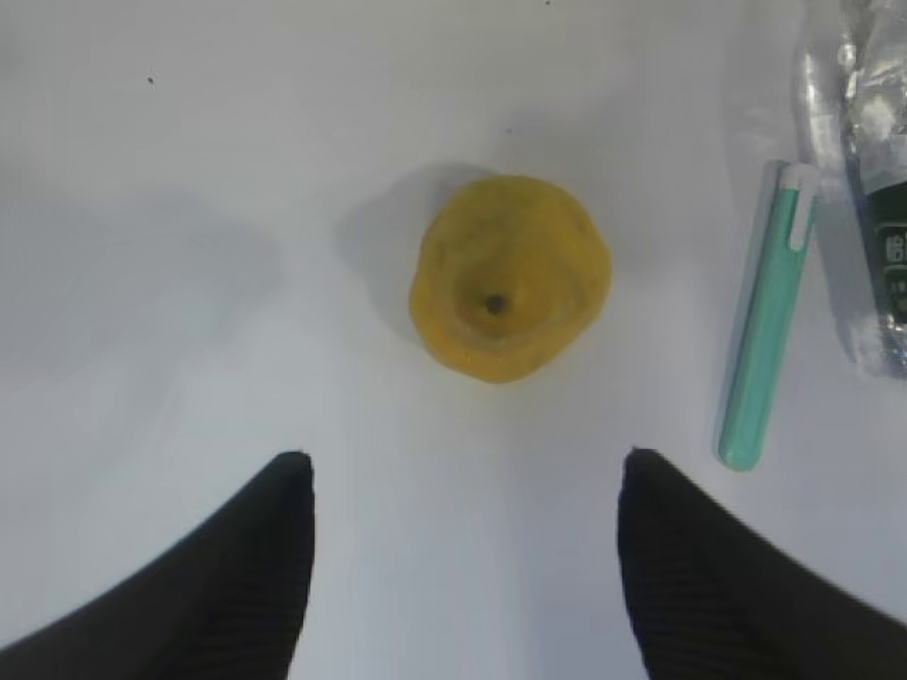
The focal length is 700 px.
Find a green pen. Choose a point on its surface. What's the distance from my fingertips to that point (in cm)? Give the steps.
Where the fingertips would meet: pixel (469, 522), depth ≈ 12.0 cm
Green pen: pixel (782, 258), depth ≈ 28.7 cm
Ahead = object depth - fingertip depth = 28.7 - 12.0 = 16.7 cm
Right of the fingertips ≈ 13.2 cm
Down from the fingertips ≈ -5.9 cm
Straight-line distance = √(ahead² + right² + down²) = √(16.7² + 13.2² + (-5.9)²) = 22.1 cm
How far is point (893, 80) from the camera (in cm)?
30.8
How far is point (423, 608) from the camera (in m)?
0.279
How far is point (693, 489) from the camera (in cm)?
10.2
